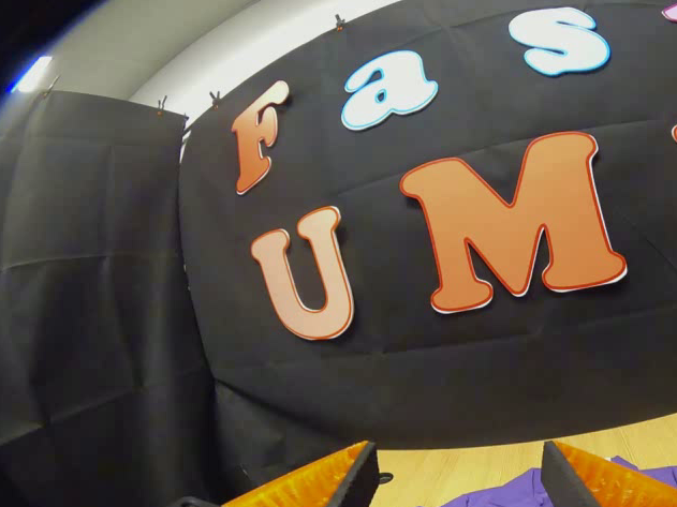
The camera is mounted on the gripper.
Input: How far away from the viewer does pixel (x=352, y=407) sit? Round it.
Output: 82 centimetres.
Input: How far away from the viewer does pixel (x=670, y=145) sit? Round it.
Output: 37 centimetres.
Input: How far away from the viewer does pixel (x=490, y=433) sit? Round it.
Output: 63 centimetres.
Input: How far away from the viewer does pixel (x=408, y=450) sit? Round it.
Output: 77 centimetres.
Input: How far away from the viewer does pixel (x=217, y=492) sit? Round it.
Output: 85 centimetres.
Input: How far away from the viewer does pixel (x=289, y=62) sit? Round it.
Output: 96 centimetres.
